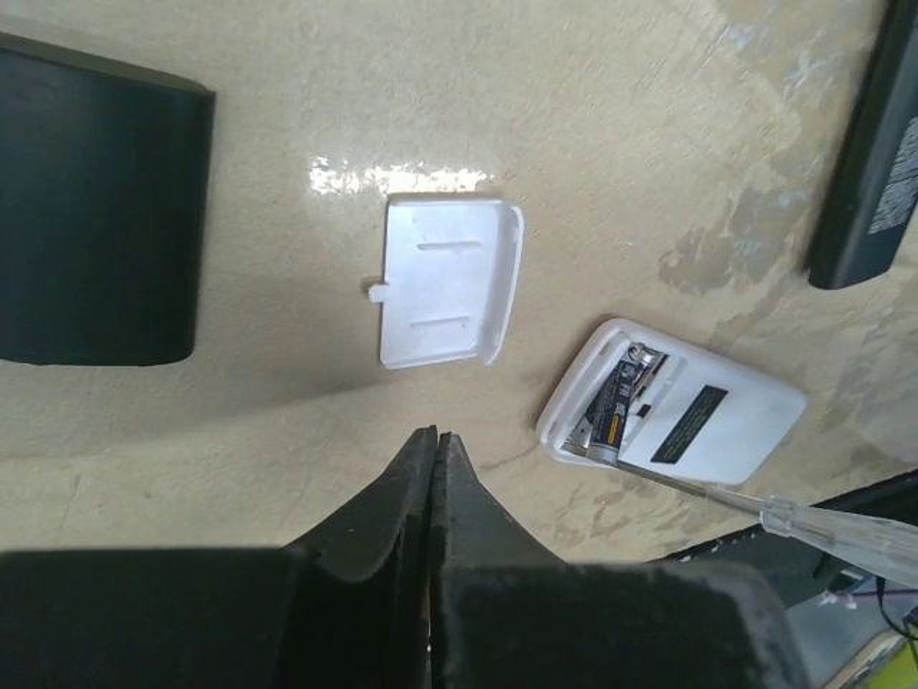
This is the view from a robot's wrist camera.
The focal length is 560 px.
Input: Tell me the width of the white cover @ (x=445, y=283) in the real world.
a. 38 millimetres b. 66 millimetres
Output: a
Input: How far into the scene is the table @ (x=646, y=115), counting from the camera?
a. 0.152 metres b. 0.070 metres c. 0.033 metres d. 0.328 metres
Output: a
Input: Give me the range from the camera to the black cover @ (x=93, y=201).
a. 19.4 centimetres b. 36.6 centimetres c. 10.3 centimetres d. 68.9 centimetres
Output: c
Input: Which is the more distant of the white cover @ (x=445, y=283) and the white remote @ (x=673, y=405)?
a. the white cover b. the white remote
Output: b
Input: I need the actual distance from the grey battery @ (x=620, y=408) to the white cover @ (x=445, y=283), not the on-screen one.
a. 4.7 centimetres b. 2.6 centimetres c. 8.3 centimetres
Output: c
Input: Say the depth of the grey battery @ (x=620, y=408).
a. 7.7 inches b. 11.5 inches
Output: a
